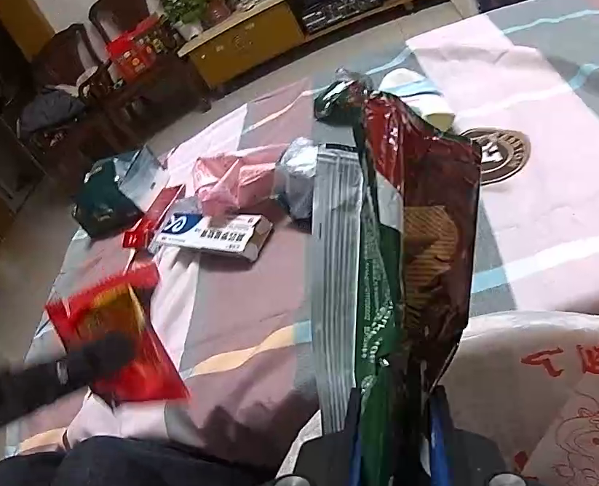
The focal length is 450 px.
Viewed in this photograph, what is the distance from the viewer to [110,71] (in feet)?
8.82

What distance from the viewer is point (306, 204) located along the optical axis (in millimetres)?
392

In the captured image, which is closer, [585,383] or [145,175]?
[585,383]

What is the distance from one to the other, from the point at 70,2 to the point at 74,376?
3374 millimetres

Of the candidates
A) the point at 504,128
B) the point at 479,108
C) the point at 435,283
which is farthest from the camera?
the point at 479,108

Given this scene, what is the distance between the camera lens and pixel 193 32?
2.40 m

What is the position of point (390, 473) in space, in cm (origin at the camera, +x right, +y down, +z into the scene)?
(1.8, 4.9, 8.5)

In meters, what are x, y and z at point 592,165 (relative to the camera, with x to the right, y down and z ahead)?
(0.222, -0.067, 0.290)

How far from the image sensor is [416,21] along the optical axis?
2.06m

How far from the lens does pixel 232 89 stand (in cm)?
255.9

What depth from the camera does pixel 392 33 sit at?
206.4cm

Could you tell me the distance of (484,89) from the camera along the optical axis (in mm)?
432

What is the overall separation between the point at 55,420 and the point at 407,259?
48.8 cm

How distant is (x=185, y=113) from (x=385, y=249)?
2.87 meters

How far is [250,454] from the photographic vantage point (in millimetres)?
319

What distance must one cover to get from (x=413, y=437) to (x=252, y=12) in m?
2.48

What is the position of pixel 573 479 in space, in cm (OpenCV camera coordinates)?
(20.3, 18.2, 26.0)

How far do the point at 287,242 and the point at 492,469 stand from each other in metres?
0.34

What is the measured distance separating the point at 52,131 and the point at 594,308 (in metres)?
3.25

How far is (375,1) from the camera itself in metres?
2.15

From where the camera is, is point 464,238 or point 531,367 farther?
point 531,367

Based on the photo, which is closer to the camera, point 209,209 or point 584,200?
point 584,200

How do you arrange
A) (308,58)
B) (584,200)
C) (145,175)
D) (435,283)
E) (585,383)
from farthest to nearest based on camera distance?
(308,58) → (145,175) → (584,200) → (585,383) → (435,283)
